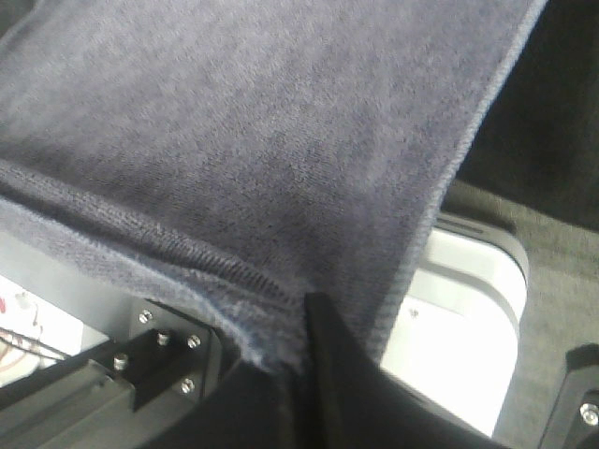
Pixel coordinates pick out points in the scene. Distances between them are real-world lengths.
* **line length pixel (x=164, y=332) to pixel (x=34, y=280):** 23.7 centimetres
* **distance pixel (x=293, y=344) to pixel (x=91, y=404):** 23.0 centimetres
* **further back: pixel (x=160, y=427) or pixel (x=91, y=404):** pixel (x=160, y=427)
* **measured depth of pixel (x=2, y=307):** 54.7 centimetres
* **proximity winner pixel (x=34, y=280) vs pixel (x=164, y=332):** pixel (x=164, y=332)
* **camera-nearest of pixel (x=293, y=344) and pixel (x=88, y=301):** pixel (x=293, y=344)
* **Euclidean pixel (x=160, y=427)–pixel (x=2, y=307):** 30.9 centimetres
